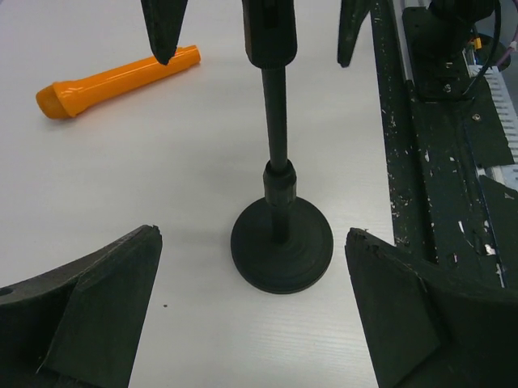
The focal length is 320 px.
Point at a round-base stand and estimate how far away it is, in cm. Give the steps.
Pixel: (279, 268)
Edges: (231, 246), (332, 246)
Size in pixels = 332 - 231 = 101 px
Physical size ≈ 10.7 cm
Depth = focal length * physical size / size in pixels = 320 * 10.7 / 101 = 33.9 cm
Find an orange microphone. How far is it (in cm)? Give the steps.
Pixel: (61, 100)
Edges: (40, 106), (199, 61)
Size in pixels = sqrt((199 - 40)^2 + (106 - 61)^2) = 165 px
Physical size ≈ 22.9 cm
Depth = focal length * physical size / size in pixels = 320 * 22.9 / 165 = 44.4 cm
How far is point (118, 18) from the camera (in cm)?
56.3
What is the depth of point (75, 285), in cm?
8.0
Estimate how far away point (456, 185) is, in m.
0.36
